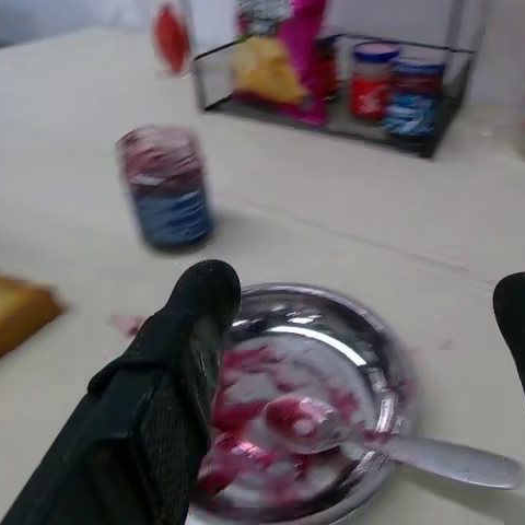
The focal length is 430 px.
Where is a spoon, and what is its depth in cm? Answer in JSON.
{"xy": [305, 426], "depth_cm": 21.8}
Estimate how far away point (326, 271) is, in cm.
32.0
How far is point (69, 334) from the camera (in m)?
0.27
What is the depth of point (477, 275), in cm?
32.2
